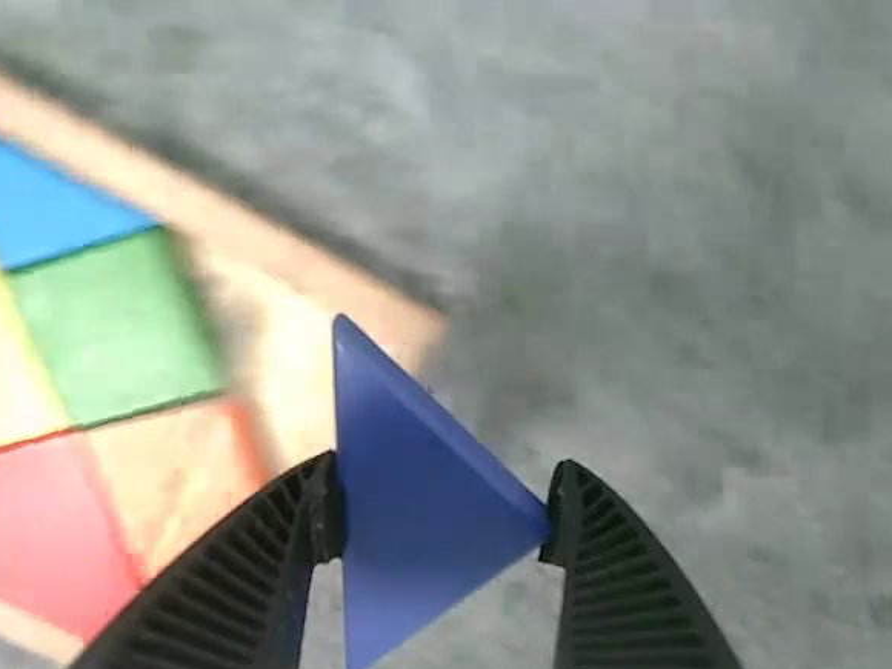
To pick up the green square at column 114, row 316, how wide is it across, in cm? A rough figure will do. 4 centimetres
